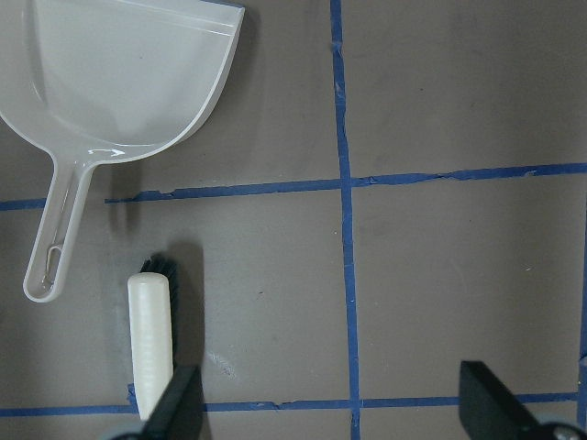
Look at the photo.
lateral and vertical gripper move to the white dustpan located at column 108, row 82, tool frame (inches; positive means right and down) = [-7.8, -6.5]
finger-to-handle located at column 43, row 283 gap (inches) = 12.4
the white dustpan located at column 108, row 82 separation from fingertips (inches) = 15.1
